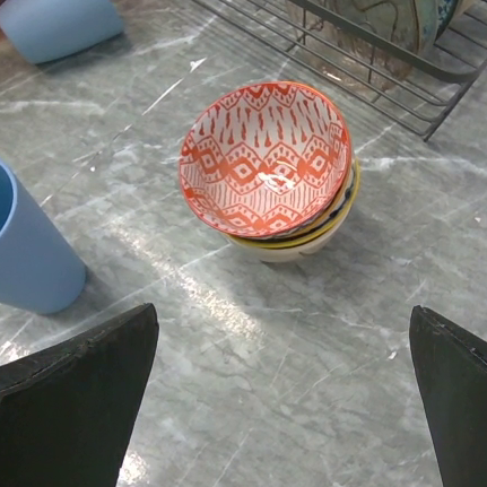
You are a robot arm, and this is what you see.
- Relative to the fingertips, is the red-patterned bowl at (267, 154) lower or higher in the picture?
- In the picture, the red-patterned bowl at (267, 154) appears higher than the fingertips.
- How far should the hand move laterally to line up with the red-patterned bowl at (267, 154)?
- Measured left/right from the fingertips, the red-patterned bowl at (267, 154) sits 1.9 cm to the left.
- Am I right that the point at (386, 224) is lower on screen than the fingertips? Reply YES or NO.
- NO.
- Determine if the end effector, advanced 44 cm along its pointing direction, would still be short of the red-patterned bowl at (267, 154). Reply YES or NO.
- NO
